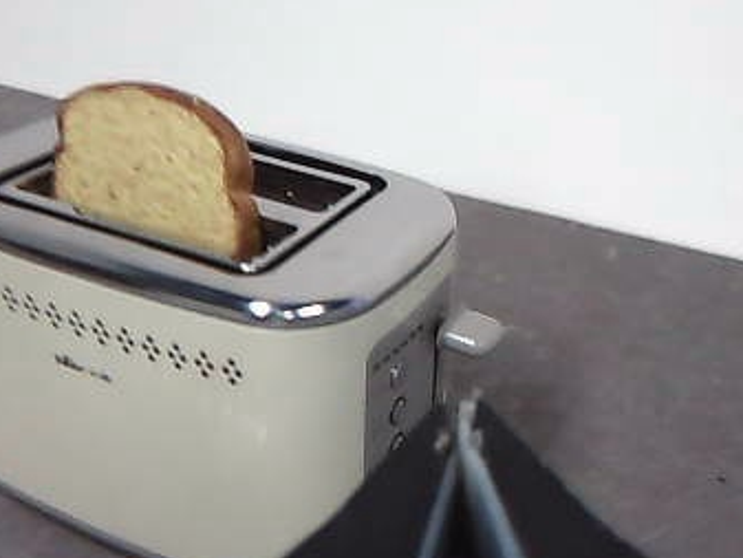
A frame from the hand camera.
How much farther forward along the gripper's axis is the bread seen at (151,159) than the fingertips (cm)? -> About 32.7 centimeters.
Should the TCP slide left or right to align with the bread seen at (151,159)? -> That's left.
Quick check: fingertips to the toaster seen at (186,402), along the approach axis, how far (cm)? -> Around 26.4 centimeters to go.
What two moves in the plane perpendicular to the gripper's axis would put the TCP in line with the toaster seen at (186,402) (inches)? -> The in-plane displacement from the gripper axis to the toaster seen at (186,402) amounts to 4.6 inches left and 5.8 inches down.
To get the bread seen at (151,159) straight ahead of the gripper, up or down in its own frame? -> For pointing at the bread seen at (151,159), the required vertical shift in the gripper frame is down.
